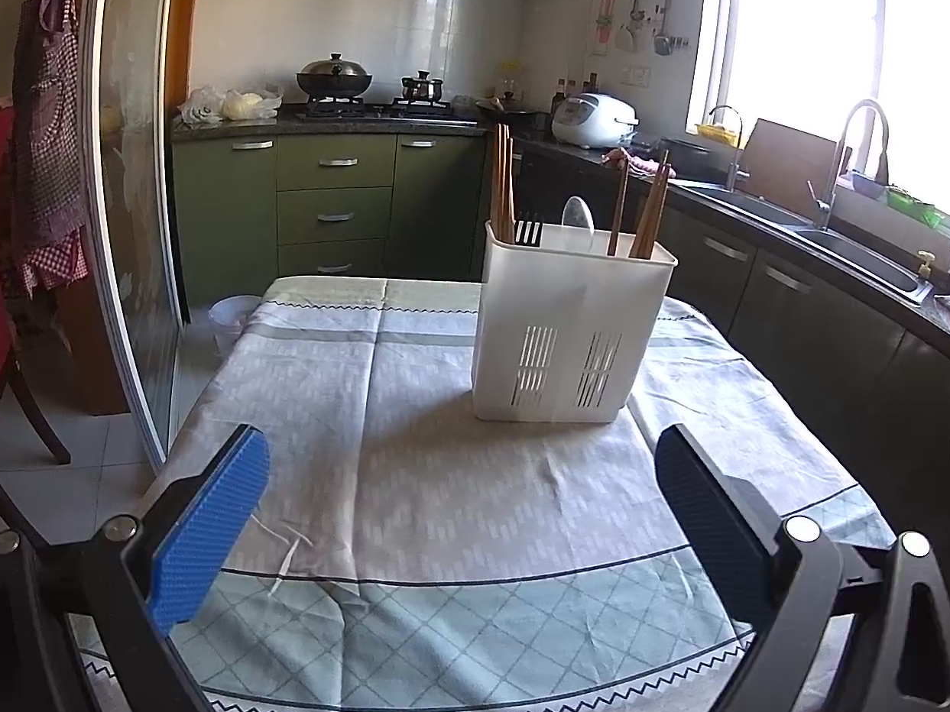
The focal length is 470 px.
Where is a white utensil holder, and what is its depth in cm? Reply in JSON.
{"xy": [564, 315], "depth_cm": 34.0}
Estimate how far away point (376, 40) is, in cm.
200.8
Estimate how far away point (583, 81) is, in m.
1.992
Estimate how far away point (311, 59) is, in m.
1.914
